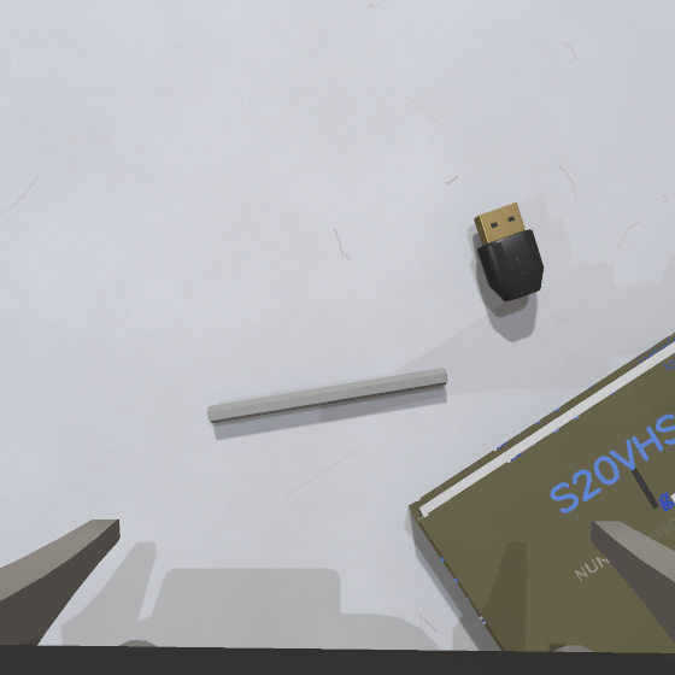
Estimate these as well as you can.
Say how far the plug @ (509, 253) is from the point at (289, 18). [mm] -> 92
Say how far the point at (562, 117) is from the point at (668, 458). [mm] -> 105
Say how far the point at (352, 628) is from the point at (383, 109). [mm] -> 160
